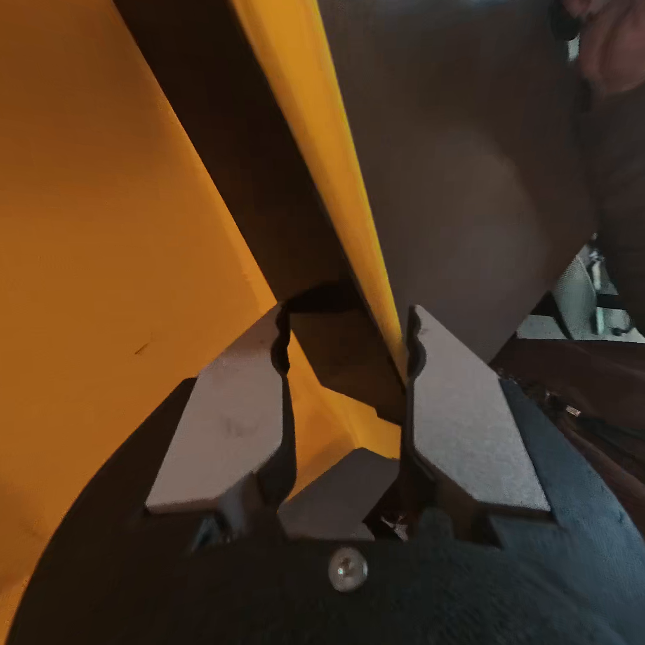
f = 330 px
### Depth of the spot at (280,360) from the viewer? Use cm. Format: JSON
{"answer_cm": 10.6}

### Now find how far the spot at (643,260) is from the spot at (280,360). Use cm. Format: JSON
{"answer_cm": 53.3}

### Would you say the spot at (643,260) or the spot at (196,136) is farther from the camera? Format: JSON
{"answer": "spot at (643,260)"}

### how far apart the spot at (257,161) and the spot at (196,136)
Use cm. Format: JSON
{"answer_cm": 5.4}

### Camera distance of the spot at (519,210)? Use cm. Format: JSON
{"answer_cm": 30.4}

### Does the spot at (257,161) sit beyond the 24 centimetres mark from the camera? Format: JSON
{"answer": false}

